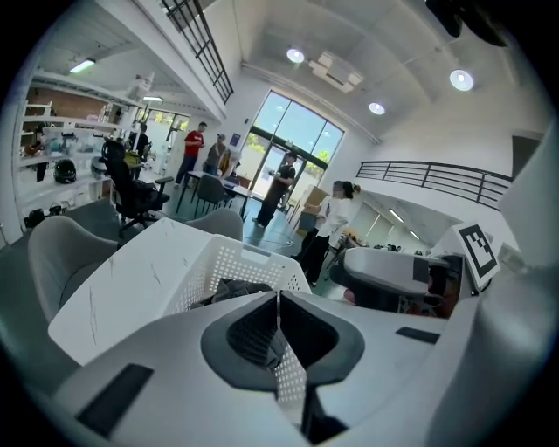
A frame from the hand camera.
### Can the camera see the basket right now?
Yes.

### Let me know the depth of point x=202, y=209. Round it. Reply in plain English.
Seen from the camera, point x=202, y=209 lies at a depth of 252 cm.

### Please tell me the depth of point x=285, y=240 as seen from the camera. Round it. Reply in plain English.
Point x=285, y=240 is at a depth of 311 cm.

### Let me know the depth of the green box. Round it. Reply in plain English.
I can't see the green box here.

